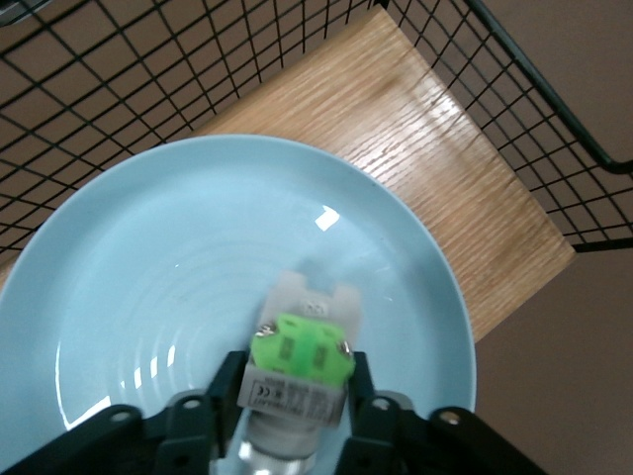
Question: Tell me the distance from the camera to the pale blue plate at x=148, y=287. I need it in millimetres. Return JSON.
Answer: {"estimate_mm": 161}

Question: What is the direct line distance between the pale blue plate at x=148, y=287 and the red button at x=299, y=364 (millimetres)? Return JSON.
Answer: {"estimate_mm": 74}

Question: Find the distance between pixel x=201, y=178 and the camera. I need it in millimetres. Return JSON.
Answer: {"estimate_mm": 159}

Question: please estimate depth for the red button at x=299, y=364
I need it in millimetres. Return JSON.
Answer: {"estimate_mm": 136}

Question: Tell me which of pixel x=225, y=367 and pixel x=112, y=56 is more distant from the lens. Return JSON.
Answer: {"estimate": "pixel x=112, y=56"}

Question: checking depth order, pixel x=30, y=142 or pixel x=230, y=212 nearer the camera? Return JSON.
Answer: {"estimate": "pixel x=230, y=212"}

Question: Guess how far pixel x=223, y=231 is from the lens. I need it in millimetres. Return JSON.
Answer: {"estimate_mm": 164}

